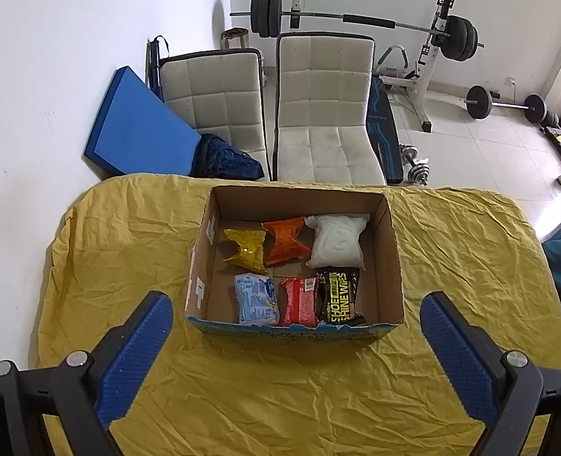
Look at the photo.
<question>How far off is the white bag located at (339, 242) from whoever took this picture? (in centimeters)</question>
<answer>55.4</answer>
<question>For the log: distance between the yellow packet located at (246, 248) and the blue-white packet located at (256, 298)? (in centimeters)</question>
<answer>9.5</answer>
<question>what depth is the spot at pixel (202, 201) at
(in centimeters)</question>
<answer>67.8</answer>
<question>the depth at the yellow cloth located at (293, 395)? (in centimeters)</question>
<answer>47.2</answer>
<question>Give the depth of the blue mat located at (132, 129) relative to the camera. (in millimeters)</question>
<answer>761</answer>
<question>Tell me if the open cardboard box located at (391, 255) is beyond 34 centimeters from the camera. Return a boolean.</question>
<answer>true</answer>
